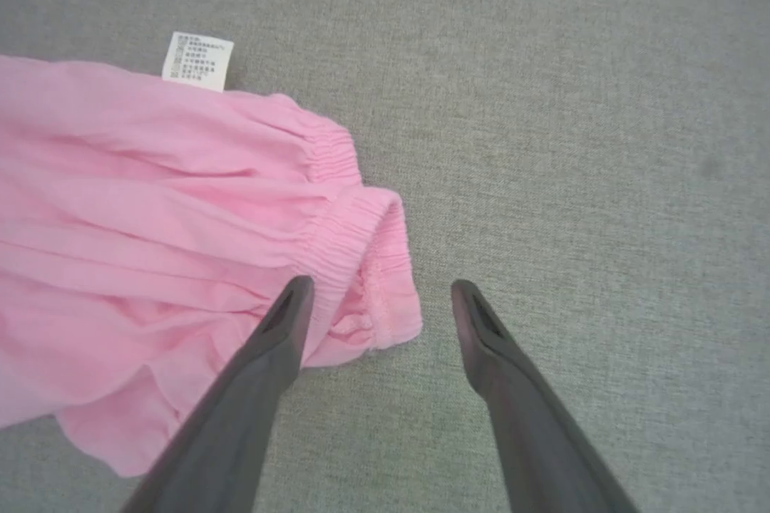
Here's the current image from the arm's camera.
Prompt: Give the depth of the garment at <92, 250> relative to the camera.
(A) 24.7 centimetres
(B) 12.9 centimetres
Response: (B)

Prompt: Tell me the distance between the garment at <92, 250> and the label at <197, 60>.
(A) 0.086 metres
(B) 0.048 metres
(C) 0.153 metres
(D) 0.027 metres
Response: (A)

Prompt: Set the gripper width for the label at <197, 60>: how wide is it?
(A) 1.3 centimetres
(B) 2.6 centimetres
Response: (B)

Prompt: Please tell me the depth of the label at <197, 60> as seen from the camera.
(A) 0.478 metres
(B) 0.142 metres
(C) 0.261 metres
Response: (B)

